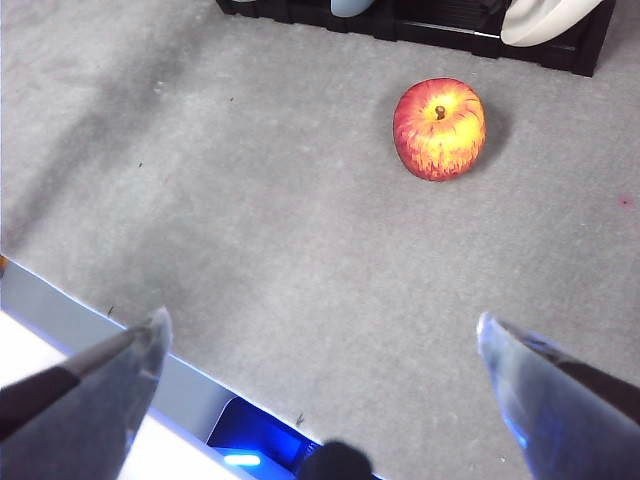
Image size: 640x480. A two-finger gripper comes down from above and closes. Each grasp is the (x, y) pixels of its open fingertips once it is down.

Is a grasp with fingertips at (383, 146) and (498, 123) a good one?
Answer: Yes

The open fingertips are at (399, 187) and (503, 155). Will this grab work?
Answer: No

